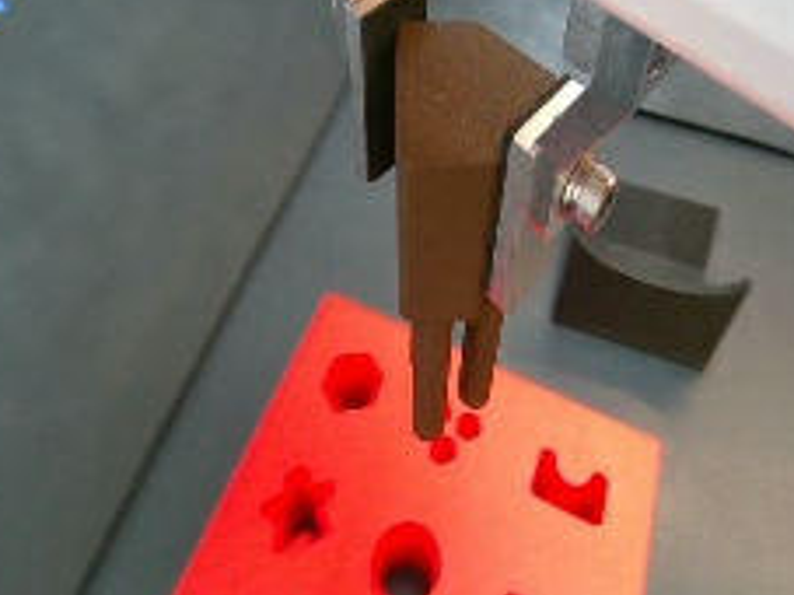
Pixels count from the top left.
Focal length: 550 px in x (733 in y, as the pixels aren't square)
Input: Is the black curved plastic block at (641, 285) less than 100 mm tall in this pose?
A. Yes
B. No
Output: A. Yes
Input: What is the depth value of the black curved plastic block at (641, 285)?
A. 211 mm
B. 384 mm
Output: B. 384 mm
